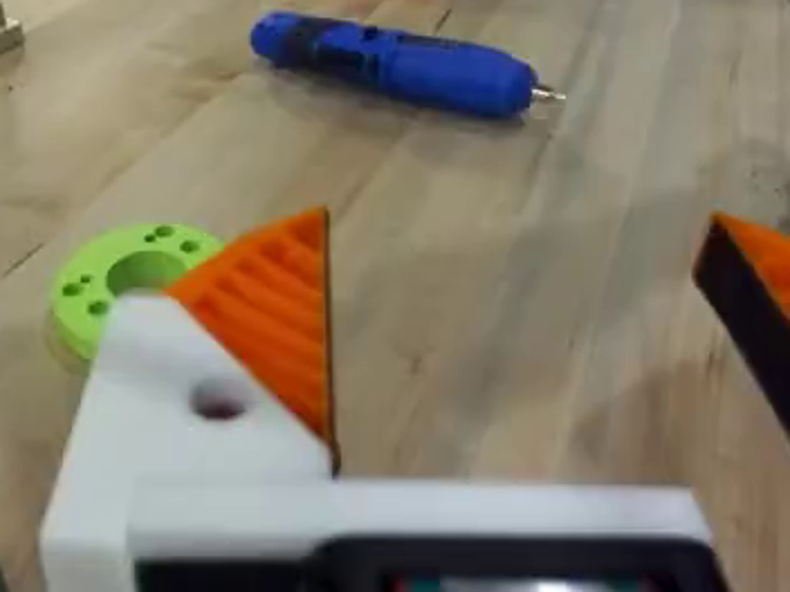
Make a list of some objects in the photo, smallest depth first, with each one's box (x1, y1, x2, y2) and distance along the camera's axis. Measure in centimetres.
1. green plastic object: [52, 224, 222, 361]; 40.2 cm
2. blue electric screwdriver: [251, 11, 566, 117]; 53.3 cm

